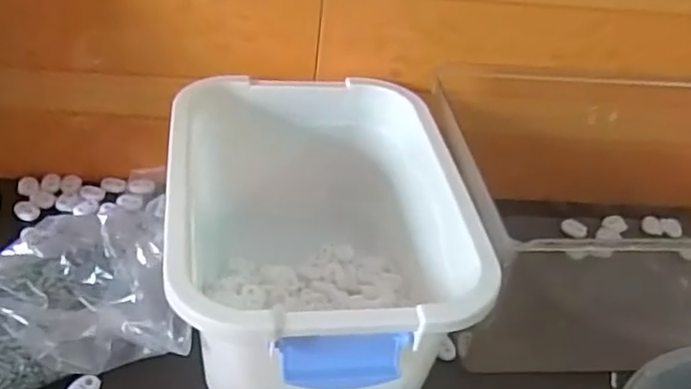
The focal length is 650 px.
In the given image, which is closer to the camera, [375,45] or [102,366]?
[102,366]

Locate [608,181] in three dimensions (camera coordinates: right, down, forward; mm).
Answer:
(252, -11, 637)

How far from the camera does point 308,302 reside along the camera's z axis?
48.4cm

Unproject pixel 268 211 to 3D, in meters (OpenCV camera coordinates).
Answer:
(-0.066, 0.014, 0.554)

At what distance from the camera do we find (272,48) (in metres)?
0.53

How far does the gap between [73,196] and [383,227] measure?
271 millimetres

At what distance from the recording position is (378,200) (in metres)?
0.56

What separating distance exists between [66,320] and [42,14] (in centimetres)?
22.5

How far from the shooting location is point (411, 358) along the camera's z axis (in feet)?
1.38

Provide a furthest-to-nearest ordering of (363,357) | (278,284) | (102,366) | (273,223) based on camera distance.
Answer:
(273,223) > (278,284) > (102,366) > (363,357)

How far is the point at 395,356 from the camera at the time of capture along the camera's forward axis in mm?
364

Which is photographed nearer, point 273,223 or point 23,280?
point 23,280

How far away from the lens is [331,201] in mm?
560

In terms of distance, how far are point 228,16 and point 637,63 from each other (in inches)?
13.60

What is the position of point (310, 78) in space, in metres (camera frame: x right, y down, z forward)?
(-0.029, -0.095, 0.543)

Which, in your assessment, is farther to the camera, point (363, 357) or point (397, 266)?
point (397, 266)

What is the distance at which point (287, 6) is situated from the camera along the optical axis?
50.6cm

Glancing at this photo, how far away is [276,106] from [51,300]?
222 mm

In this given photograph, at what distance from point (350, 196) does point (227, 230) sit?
4.28 inches

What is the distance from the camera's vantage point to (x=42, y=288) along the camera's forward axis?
1.404ft

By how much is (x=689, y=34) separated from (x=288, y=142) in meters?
0.34

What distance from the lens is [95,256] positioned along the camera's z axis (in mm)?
428

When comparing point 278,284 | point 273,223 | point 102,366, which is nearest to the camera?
point 102,366
